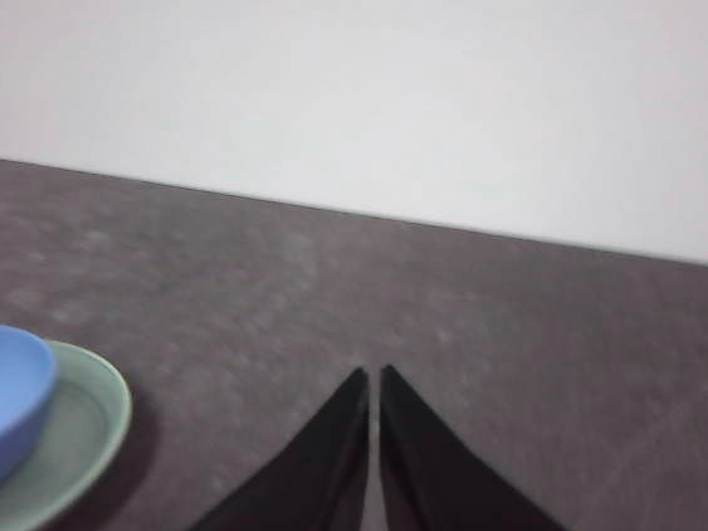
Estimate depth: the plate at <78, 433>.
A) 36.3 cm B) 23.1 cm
A
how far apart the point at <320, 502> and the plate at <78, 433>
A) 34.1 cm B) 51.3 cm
A
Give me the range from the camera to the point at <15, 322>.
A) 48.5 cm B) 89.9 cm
A
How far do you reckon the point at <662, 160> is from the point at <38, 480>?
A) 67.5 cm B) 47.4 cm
A
